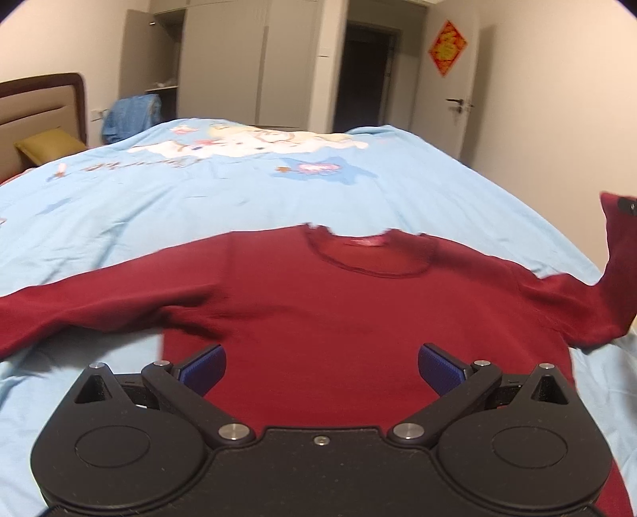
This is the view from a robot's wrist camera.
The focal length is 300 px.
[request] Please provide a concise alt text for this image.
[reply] A black gripper faces a long-sleeved red garment spread out on a bed.
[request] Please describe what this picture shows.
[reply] The picture shows a bedroom in which a red top lies on a light blue bed cover in front of a black gripper, with pale wardrobes and an open door in the background.
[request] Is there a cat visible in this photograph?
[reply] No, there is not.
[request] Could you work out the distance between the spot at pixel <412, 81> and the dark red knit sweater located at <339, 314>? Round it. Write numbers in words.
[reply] Four hundred twenty-eight centimetres
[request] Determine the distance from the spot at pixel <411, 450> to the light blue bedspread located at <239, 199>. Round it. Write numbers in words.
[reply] Fifty-five centimetres
